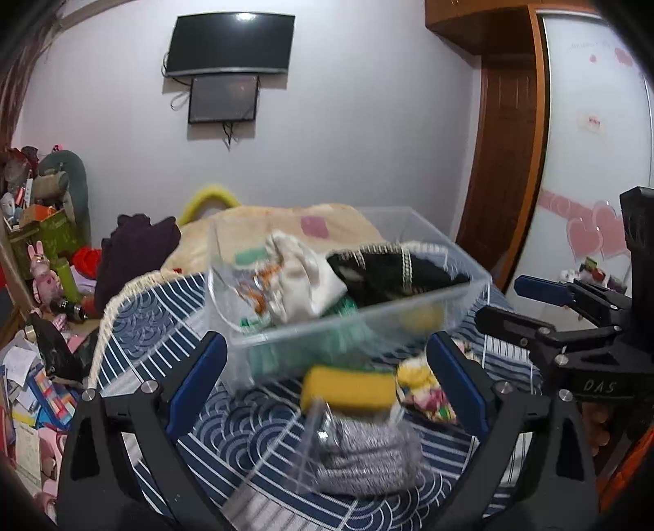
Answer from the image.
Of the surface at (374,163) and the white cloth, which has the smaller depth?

The white cloth.

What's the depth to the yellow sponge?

Roughly 6.1 in.

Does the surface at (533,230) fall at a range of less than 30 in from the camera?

No.

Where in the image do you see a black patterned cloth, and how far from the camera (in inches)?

(393,270), 8.4 in

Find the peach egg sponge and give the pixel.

I can't answer that: there isn't a peach egg sponge in the photo.

